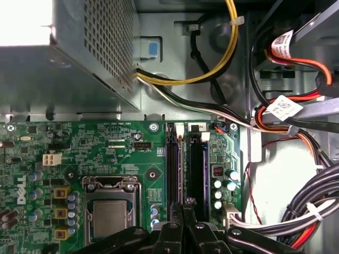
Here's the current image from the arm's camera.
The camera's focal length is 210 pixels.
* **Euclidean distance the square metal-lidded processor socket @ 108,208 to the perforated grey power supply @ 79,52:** 15.3 cm
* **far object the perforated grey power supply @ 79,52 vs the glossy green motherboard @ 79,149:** the glossy green motherboard
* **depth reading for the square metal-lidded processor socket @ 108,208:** 18.5 cm
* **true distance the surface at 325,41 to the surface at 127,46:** 13.1 cm
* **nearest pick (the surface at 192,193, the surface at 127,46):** the surface at 127,46
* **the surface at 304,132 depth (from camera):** 16.7 cm
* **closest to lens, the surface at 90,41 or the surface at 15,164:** the surface at 90,41
